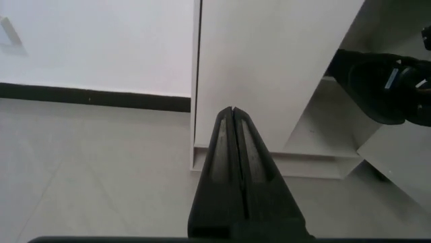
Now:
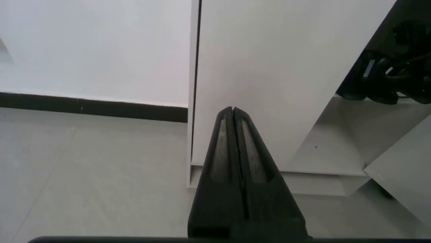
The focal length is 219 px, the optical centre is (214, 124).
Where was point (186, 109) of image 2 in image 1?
[189, 100]
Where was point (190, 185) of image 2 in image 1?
[193, 168]
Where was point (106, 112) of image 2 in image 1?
[113, 102]
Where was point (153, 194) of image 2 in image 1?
[159, 177]
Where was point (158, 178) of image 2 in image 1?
[164, 163]
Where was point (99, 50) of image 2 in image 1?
[107, 42]
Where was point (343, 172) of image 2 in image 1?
[337, 153]
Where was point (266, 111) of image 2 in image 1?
[263, 91]
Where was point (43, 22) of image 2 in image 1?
[56, 16]
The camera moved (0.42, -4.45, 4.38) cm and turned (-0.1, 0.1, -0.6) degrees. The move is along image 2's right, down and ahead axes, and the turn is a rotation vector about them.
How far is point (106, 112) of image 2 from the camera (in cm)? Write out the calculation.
Match in image 1: (113, 102)
Lens distortion: small
Corrected for the turn = (113, 102) rotated by (0.1, -0.1, 0.6) degrees = (113, 101)
Parallax in y = 101 − 112 = -11 px
Pixels from centre = 101 − 124 = -23 px
Depth = (focal length × move down − pixels from centre × move ahead) / parallax = (219 × (-4.45) − (-23) × 4.38) / (-11) = (-974.55 − (-100.74)) / (-11) = -873.81 / (-11) = 79.4 cm
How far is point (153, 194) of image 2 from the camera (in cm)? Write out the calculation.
Match in image 1: (159, 177)
Lens distortion: small
Corrected for the turn = (159, 177) rotated by (0.1, -0.1, 0.6) degrees = (158, 176)
Parallax in y = 176 − 194 = -18 px
Pixels from centre = 176 − 124 = 52 px
Depth = (focal length × move down − pixels from centre × move ahead) / parallax = (219 × (-4.45) − 52 × 4.38) / (-18) = (-974.55 − 227.76) / (-18) = -1202.31 / (-18) = 66.8 cm
